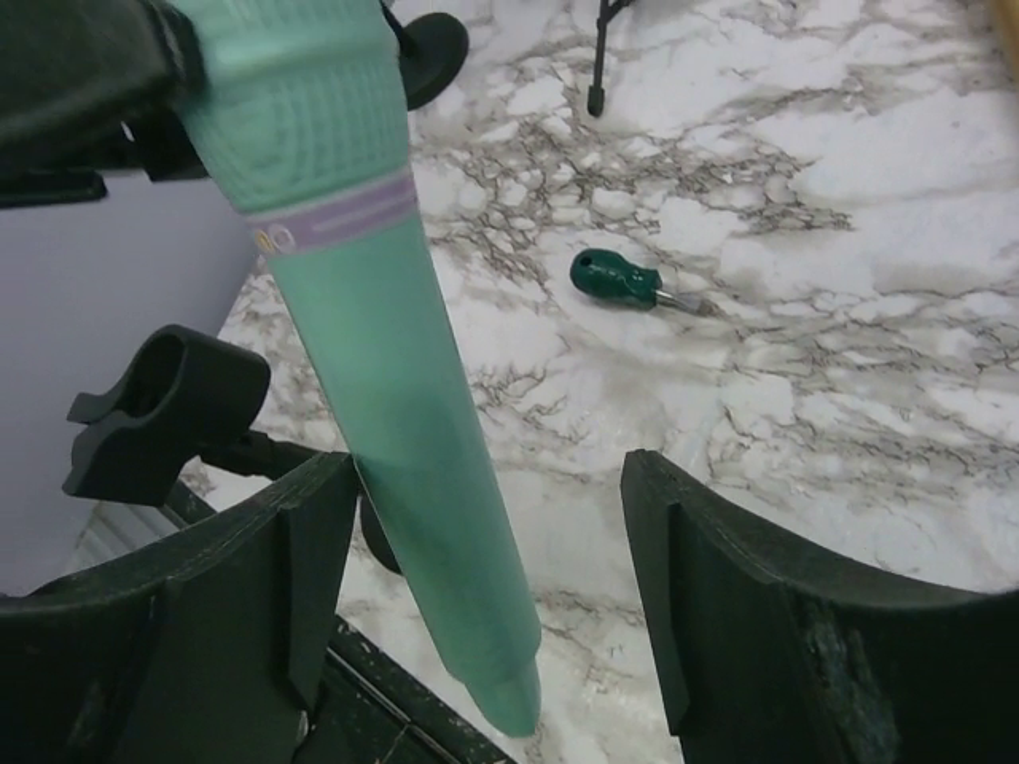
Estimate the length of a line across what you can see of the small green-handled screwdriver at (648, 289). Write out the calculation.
Real size ≈ 9.9 cm
Opposite edges: (572, 264), (715, 311)
Apparent size = sqrt((715 - 572)^2 + (311 - 264)^2) = 151 px
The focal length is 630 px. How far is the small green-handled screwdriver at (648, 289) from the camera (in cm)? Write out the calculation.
Distance from the camera = focal length * real size / apparent size = 630 * 9.9 / 151 = 41.3 cm
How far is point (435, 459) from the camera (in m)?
0.15
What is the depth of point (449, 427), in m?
0.15
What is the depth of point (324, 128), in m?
0.11
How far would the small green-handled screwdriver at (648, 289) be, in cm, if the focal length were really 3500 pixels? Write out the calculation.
Distance from the camera = focal length * real size / apparent size = 3500 * 9.9 / 151 = 229.5 cm
